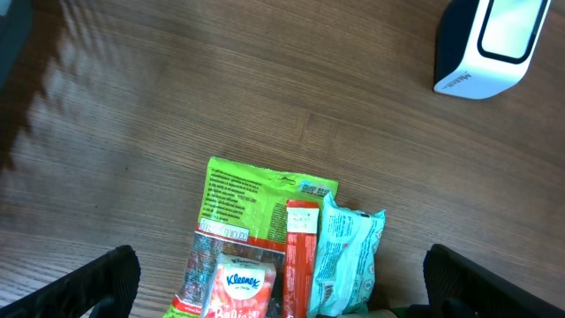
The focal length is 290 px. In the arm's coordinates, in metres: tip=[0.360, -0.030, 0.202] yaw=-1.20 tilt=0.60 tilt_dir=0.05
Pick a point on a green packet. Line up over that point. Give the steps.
Green packet: pixel (240, 230)
Where the gripper would land: (239, 215)
Error right in the image ≈ 0.001 m
Error up in the image ≈ -0.014 m
Image right, in the arm's axes = (cos(yaw), sin(yaw)) = (cos(-1.20), sin(-1.20)) = (0.362, -0.932)
Image up, in the arm's axes = (-sin(yaw), cos(yaw)) = (0.932, 0.362)
Move = error right × image right + error up × image up = 0.001 × (0.362, -0.932) + (-0.014) × (0.932, 0.362) = (-0.013, -0.006) m
Goal = tip + move = (0.360, -0.030) + (-0.013, -0.006) = (0.347, -0.036) m
Length of the move = √((-0.013)² + (-0.006)²) = 0.014 m
Lined up to begin with (within 0.02 m)? 0.014 < 0.02, so yes
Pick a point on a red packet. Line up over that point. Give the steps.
Red packet: pixel (303, 210)
Where the gripper would land: (239, 215)
Error right in the image ≈ 0.063 m
Error up in the image ≈ 0.005 m
Image right, in the arm's axes = (cos(yaw), sin(yaw)) = (cos(-1.20), sin(-1.20)) = (0.362, -0.932)
Image up, in the arm's axes = (-sin(yaw), cos(yaw)) = (0.932, 0.362)
Move = error right × image right + error up × image up = 0.063 × (0.362, -0.932) + 0.005 × (0.932, 0.362) = (0.027, -0.057) m
Goal = tip + move = (0.360, -0.030) + (0.027, -0.057) = (0.387, -0.087) m
Length of the move = √(0.027² + (-0.057)²) = 0.063 m
Lined up to begin with (within 0.02 m)? 0.063 ≥ 0.02, so no
